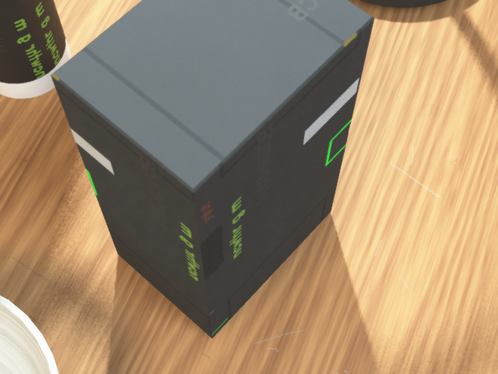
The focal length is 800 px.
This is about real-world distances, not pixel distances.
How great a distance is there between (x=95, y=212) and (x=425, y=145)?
185mm

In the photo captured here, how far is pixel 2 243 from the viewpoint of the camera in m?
0.417

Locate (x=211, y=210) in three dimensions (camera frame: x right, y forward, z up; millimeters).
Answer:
(-13, 274, -8)

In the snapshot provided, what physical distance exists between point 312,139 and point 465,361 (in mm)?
152

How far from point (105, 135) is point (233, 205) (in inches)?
2.06

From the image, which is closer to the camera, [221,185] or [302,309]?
[221,185]

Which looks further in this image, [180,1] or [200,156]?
[180,1]

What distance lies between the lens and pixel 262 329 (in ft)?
1.302

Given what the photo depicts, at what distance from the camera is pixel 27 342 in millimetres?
365

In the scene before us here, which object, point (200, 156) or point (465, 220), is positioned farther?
point (465, 220)

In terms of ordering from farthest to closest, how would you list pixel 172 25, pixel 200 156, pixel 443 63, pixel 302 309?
pixel 443 63 → pixel 302 309 → pixel 172 25 → pixel 200 156

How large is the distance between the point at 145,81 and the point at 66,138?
0.624 feet

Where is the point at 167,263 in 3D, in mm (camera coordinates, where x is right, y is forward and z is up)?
(-35, 347, -33)

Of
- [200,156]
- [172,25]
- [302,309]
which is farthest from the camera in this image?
[302,309]

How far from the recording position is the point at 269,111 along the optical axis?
0.264 m

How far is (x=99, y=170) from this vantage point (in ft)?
1.034

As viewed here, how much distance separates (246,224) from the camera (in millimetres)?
317

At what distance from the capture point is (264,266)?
38.5 centimetres

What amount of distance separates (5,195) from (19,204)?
0.39 inches

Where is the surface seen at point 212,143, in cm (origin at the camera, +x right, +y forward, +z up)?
(-1.2, 25.8, 1.4)

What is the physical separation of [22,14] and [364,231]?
208mm

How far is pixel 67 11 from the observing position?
48.7 cm

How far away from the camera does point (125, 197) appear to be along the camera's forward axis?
31.7 centimetres
